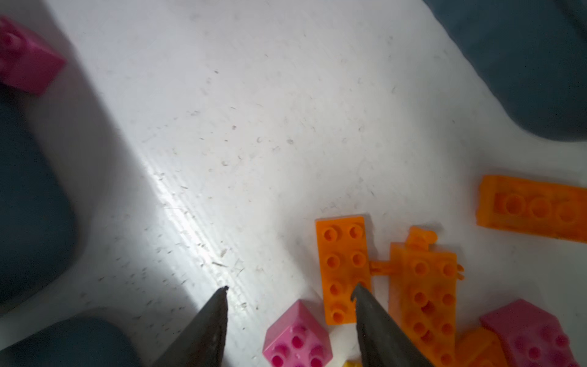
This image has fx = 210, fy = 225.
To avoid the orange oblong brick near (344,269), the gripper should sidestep left.
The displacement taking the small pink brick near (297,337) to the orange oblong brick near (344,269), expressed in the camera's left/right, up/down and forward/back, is 3.1 centimetres right, 3.5 centimetres up and 0.8 centimetres forward.
